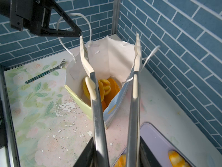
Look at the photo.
the surface at (16, 10)/the surface at (69, 116) closer to camera	the surface at (16, 10)
the paper bag seen at (116, 57) camera range	13.6 inches
range delta the surface at (119, 29) minus the surface at (40, 155)	14.1 inches
the surface at (170, 145) to the surface at (40, 155) dist	21.2 inches
distance from camera to the surface at (128, 5)	22.2 inches
the surface at (190, 123) depth (from camera)	18.0 inches
Distance (the paper bag seen at (116, 57), the surface at (119, 29))	18.7 inches
